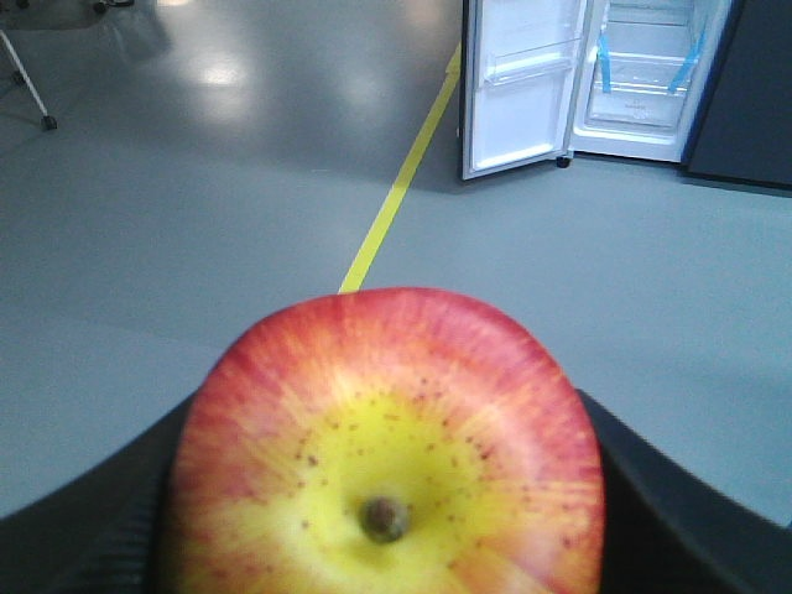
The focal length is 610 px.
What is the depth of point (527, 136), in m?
1.98
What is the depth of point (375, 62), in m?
2.75
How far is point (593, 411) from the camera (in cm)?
10.5
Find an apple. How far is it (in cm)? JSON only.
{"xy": [386, 439], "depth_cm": 8.8}
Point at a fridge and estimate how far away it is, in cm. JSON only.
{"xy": [603, 77], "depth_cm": 196.6}
